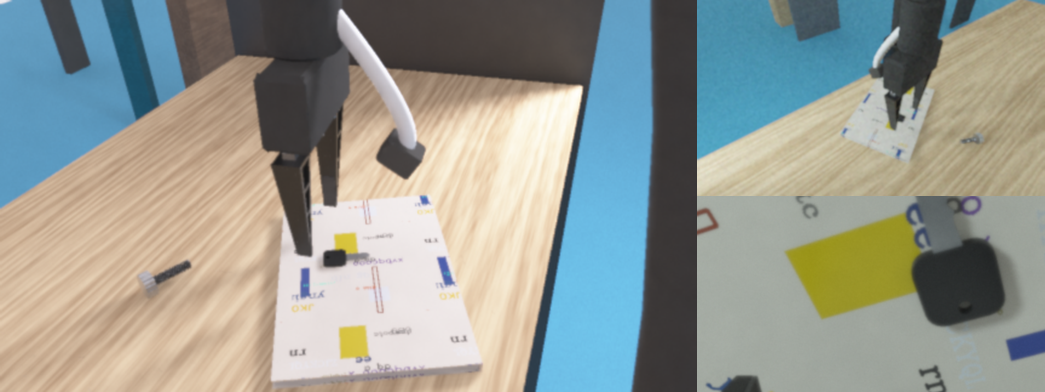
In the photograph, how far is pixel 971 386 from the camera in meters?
0.13

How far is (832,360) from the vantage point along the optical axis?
0.425 feet

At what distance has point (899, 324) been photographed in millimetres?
121

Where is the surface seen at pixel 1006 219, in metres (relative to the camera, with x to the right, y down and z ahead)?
(0.033, -0.019, 0.102)

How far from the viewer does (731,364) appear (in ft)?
0.44

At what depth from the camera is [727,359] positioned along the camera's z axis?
13.2cm

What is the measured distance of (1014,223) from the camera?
10.3cm

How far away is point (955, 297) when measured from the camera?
4.37 inches

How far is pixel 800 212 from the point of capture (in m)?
0.11

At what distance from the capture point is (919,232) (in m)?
0.11
